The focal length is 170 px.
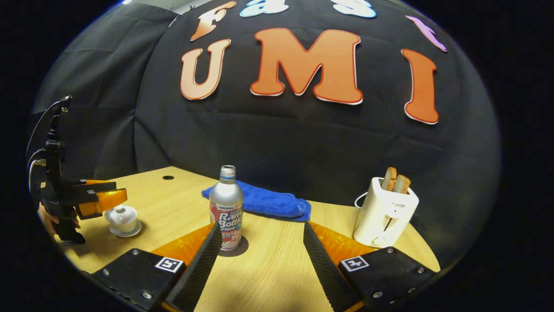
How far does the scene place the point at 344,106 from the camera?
418mm

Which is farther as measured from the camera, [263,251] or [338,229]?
[338,229]

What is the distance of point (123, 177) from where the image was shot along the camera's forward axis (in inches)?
18.48

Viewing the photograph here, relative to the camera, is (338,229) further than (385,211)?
Yes

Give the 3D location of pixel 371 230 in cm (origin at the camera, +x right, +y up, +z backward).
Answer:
(21.6, -18.7, -27.9)

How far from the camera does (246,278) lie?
198 mm

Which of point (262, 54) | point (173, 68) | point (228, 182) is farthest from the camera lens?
point (173, 68)

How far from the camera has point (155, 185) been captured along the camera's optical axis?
48.6cm

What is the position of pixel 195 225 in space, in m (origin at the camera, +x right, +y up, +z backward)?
(-0.191, -0.193, -0.319)

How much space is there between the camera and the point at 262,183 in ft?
1.883

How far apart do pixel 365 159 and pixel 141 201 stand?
27.81 inches

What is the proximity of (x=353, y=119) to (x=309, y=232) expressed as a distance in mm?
399

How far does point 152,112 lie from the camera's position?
656mm

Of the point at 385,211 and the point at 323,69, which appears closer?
the point at 385,211

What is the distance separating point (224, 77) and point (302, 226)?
62.2 centimetres

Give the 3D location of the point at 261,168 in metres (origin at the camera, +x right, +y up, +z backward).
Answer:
(-0.055, -0.048, -0.560)

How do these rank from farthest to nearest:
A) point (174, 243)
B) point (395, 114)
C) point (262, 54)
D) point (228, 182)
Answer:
point (262, 54) > point (395, 114) > point (228, 182) > point (174, 243)

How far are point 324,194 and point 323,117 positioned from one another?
0.943ft

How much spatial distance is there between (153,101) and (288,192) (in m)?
0.866

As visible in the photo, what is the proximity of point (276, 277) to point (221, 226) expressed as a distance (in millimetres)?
150

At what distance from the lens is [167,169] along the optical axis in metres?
0.688

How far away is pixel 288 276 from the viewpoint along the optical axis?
8.40 inches

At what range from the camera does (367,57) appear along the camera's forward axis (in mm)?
343
